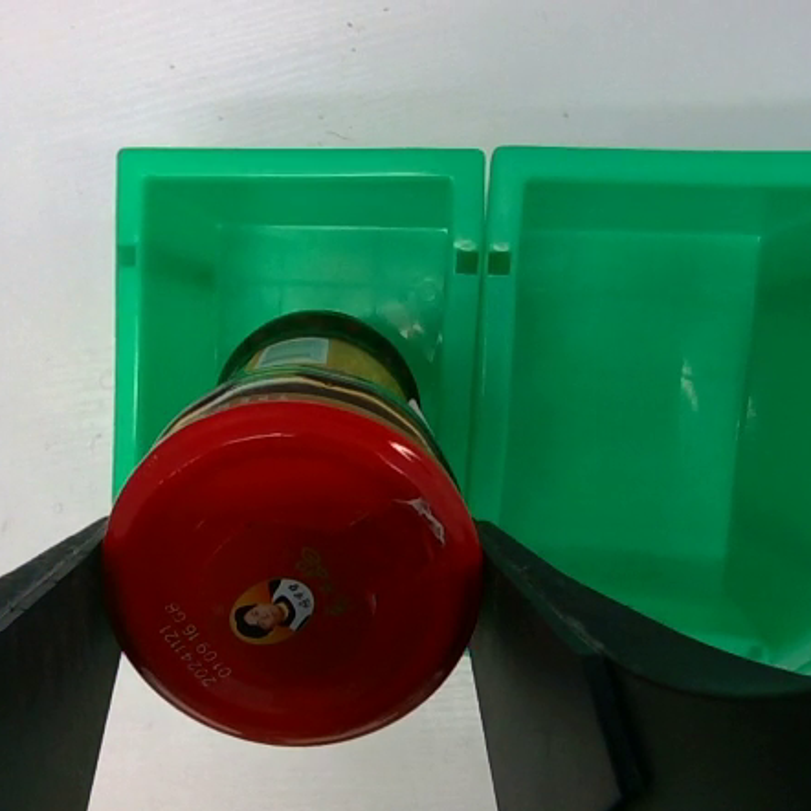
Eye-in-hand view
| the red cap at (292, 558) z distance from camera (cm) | 12 |
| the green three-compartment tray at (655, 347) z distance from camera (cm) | 29 |
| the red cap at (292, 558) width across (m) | 0.06 |
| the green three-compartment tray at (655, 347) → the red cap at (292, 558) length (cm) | 23 |
